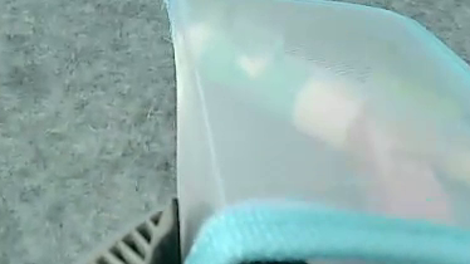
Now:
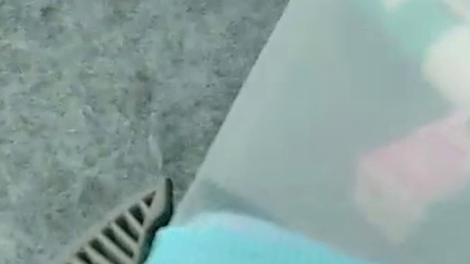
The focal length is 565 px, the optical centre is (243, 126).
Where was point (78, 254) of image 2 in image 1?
on the gripper
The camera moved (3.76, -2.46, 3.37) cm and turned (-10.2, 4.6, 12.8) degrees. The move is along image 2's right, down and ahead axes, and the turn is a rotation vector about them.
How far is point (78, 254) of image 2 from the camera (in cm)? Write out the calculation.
In image 1: it moves with the camera, so can't triangulate
Depth ~ 9.2 cm
